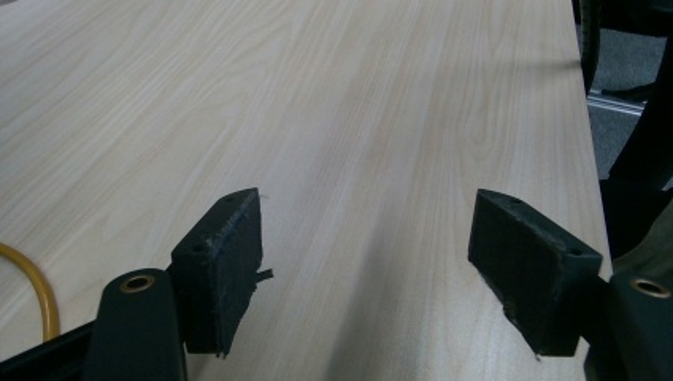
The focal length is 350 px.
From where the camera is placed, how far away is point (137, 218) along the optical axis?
0.613ft

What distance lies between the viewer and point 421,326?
0.155 m

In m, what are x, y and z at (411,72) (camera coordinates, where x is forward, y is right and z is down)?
(0.260, 0.057, -0.090)

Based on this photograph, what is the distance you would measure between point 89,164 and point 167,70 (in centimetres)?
9.4

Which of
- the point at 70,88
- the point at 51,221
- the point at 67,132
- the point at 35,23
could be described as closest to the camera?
the point at 51,221

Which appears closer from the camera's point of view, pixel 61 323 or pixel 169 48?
pixel 61 323

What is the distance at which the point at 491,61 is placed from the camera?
26.8 cm

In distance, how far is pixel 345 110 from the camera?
23.6cm

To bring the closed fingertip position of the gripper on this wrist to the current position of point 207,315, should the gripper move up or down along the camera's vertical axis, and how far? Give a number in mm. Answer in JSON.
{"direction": "down", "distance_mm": 18}

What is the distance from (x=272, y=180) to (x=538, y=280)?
15.3cm

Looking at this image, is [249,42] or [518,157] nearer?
[518,157]

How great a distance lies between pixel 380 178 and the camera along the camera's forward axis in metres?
0.203

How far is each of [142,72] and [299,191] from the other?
167 mm

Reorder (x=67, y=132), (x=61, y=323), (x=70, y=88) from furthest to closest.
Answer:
1. (x=70, y=88)
2. (x=67, y=132)
3. (x=61, y=323)

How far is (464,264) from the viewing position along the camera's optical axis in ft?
0.565

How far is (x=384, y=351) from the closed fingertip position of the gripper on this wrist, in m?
0.073

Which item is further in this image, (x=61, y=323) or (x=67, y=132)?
(x=67, y=132)

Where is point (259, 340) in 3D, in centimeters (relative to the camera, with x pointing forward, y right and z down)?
(15.2, -3.4, 6.6)

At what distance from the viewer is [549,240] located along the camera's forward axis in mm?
73

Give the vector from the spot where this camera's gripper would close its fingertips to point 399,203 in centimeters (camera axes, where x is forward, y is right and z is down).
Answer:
(7.9, 2.5, 0.0)

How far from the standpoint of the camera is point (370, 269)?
171mm

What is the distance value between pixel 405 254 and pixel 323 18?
0.230 meters

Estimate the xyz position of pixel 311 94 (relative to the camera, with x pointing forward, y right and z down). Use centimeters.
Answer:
(24.5, -1.8, -6.8)

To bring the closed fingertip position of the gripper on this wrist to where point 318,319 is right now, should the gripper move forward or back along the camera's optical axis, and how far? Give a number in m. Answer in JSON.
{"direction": "forward", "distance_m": 0.043}

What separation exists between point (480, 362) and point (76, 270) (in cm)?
19.5

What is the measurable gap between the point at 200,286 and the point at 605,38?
2103mm

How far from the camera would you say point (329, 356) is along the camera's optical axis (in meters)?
0.148
